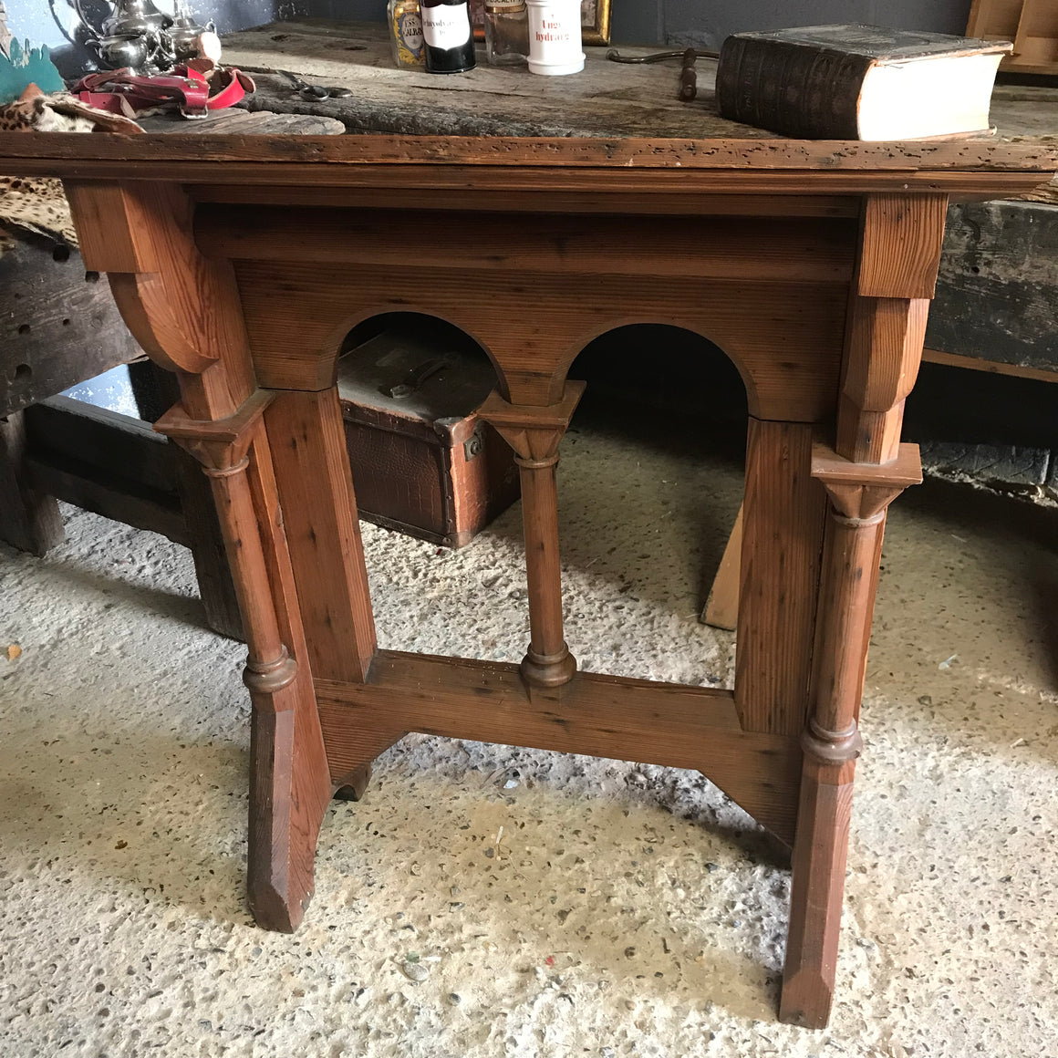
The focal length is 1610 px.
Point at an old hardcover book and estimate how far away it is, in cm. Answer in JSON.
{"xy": [858, 83], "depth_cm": 136.3}
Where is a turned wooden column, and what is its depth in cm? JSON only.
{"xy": [856, 567], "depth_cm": 134.8}
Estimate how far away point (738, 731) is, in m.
1.518
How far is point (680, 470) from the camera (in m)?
2.315
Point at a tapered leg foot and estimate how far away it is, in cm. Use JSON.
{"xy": [817, 894], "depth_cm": 145.9}
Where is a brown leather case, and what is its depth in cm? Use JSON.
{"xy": [424, 436], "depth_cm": 205.4}
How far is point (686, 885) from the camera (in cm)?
159.3
